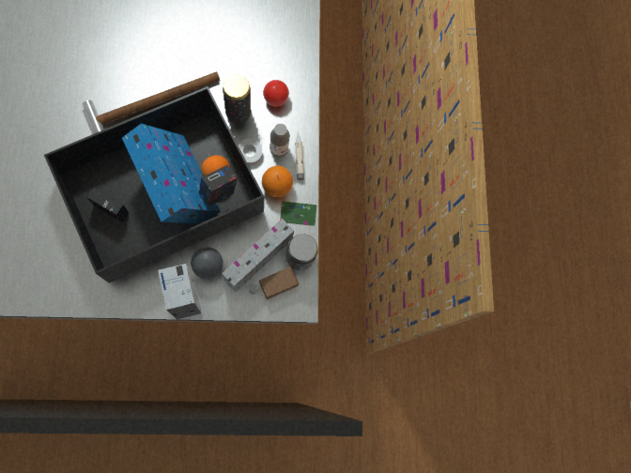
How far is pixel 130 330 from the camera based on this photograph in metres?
2.292

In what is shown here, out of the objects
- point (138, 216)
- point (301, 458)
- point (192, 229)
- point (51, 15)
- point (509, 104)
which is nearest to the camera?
point (192, 229)

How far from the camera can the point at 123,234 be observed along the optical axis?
1.451 meters

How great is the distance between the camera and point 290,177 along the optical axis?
1465 millimetres

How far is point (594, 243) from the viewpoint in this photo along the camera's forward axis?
2540 millimetres

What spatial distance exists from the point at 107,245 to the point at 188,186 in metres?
0.252

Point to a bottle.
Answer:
[279,141]

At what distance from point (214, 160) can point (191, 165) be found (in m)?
0.058

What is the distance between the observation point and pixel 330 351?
233.9 centimetres

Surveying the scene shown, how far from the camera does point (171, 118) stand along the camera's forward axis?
1.484 meters

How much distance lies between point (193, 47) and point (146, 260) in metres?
0.581

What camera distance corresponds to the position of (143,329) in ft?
7.536

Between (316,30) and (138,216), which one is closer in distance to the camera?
(138,216)

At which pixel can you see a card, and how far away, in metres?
(299, 213), 1.503 metres

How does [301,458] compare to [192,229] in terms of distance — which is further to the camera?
[301,458]

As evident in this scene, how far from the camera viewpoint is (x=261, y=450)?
2.230 m

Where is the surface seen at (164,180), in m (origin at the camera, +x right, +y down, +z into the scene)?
(-0.324, -0.120, 1.316)

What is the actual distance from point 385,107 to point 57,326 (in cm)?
143.5

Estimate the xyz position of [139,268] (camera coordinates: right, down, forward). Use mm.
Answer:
(-412, 76, 1433)

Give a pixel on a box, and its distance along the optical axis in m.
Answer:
[169, 175], 1.328 m
